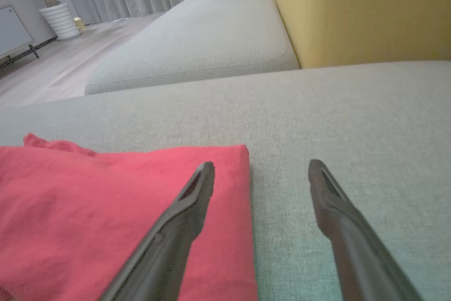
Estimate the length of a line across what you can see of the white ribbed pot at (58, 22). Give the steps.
Real size ≈ 27.8 cm
Edges: (50, 26), (72, 16)
Size in the image = sqrt((72 - 50)^2 + (26 - 16)^2) = 24 px
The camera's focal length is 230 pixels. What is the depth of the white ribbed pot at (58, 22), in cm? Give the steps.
Depth = focal length * real size / size in the image = 230 * 27.8 / 24 = 266.4 cm
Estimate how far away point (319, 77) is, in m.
0.35
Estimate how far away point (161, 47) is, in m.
0.61
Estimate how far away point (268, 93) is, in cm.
31.6
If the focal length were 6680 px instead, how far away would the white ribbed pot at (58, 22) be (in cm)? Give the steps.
Depth = focal length * real size / size in the image = 6680 * 27.8 / 24 = 7737.7 cm
